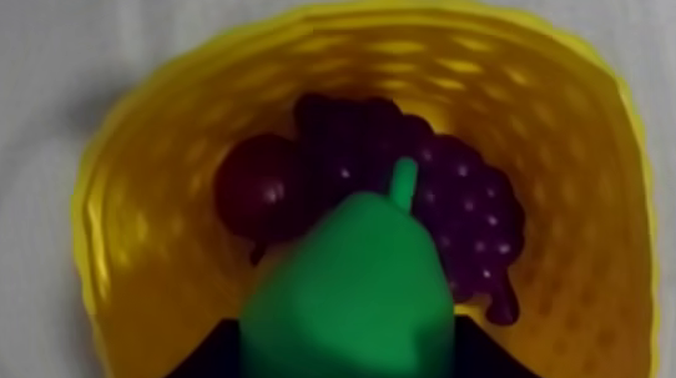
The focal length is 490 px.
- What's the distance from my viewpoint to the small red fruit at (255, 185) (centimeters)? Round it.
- roughly 21 cm
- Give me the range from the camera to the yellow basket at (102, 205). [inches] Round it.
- roughly 6 in
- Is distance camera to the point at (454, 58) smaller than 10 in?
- yes
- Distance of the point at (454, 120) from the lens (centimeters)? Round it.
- roughly 21 cm
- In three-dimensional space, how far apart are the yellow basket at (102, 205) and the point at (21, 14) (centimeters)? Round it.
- roughly 21 cm
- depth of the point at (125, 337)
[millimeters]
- roughly 162 mm
